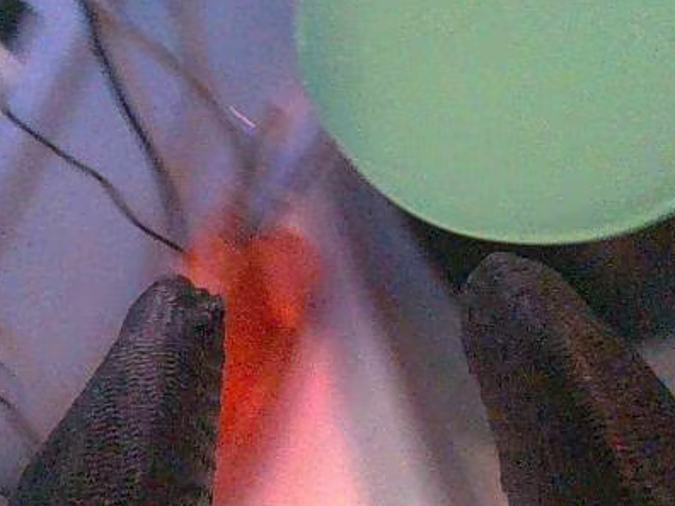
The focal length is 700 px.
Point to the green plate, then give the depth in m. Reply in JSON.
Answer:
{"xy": [548, 34], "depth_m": 0.225}

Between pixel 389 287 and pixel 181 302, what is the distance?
0.24 metres

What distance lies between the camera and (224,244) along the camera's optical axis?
442 millimetres

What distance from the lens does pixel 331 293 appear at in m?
0.38

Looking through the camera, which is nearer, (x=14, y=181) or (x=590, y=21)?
(x=590, y=21)

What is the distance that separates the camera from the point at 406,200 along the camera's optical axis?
0.27 m

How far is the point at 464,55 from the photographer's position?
253 mm

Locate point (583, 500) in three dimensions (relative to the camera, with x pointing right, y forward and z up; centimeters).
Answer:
(2.4, 6.9, -2.5)

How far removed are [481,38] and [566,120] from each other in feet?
0.17

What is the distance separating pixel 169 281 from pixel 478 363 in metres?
0.05

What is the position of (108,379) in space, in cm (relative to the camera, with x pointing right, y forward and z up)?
(-2.5, 7.3, -1.4)

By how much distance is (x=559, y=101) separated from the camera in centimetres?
21.8

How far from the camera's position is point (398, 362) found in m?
0.28

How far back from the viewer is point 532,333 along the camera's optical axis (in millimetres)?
82

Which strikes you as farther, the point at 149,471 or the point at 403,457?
the point at 403,457

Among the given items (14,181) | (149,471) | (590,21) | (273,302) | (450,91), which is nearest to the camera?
(149,471)

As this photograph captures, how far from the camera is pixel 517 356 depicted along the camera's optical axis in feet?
0.28

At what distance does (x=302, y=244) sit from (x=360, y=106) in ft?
0.49
